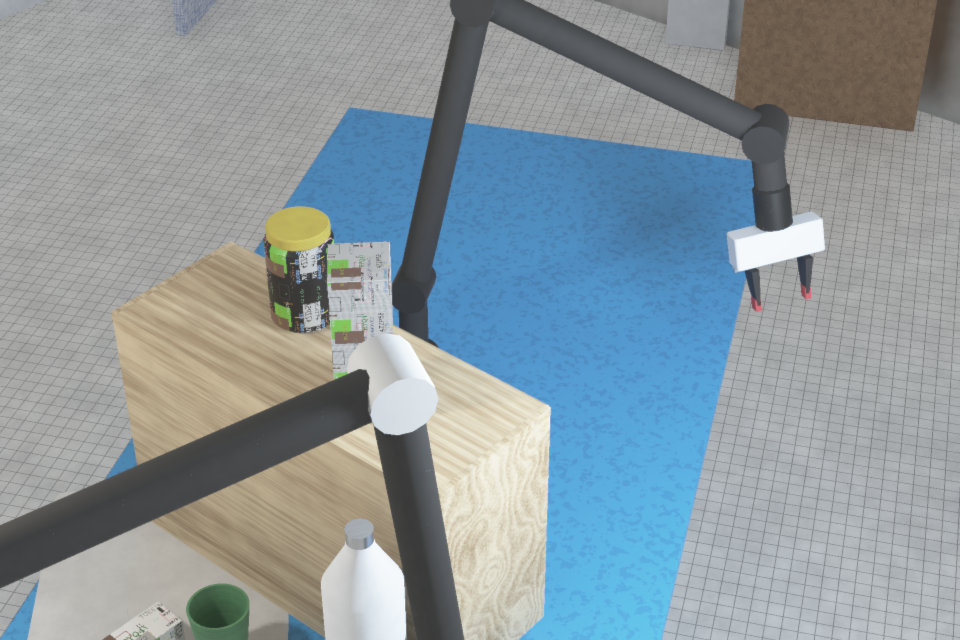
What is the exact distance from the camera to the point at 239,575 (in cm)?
206.7

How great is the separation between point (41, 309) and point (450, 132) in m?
1.93

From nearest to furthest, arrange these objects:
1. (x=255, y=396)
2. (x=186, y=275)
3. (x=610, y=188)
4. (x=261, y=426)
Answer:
(x=261, y=426), (x=255, y=396), (x=186, y=275), (x=610, y=188)

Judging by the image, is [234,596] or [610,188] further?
[610,188]

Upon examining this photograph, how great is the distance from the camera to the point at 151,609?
1.98m

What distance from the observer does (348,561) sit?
1.71m

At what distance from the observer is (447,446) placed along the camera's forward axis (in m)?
1.77

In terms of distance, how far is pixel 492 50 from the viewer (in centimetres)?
479.9

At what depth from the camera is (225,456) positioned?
1395 millimetres

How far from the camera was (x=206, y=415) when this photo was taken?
1.93 m

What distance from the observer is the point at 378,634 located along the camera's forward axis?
174.1cm

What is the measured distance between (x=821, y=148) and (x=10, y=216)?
2.09 m

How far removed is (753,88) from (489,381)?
279.3cm

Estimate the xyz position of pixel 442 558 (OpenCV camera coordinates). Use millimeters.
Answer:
(-36, 229, 1588)

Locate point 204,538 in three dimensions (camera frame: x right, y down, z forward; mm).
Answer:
(-347, 275, 2082)

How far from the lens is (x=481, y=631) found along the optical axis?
1908mm

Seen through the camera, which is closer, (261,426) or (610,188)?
(261,426)

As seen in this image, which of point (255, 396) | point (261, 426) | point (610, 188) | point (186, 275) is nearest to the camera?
point (261, 426)

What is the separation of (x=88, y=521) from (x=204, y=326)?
0.61m

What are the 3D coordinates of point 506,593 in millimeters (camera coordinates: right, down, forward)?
(31, 318, 1920)

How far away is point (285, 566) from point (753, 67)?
2.81 m

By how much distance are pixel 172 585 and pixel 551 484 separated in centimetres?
51.5

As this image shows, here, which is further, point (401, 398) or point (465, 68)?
point (465, 68)
